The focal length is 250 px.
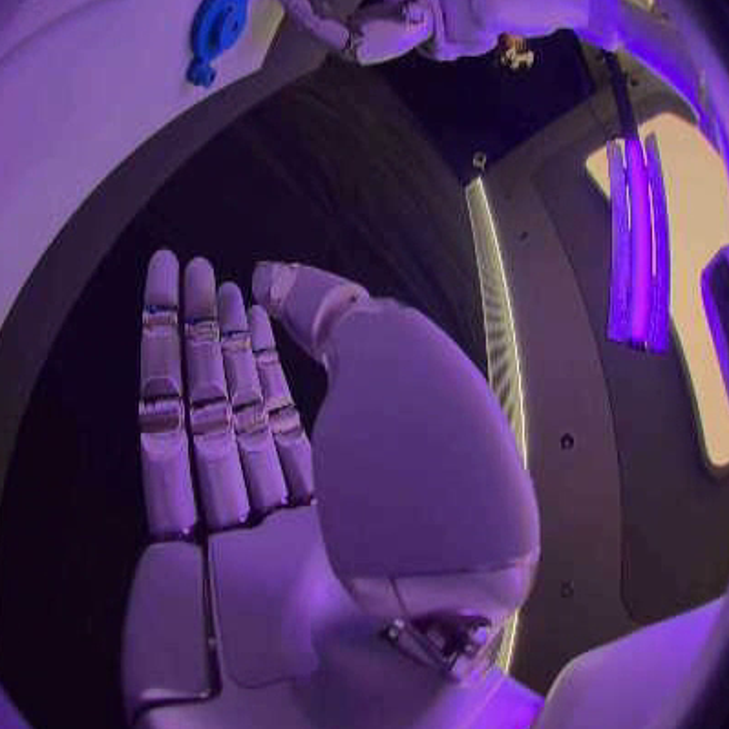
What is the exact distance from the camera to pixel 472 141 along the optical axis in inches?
93.51

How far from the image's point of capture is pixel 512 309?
80.36 inches

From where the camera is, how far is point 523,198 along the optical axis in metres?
2.145

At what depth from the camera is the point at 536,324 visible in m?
1.820

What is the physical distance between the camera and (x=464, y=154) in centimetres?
252.2
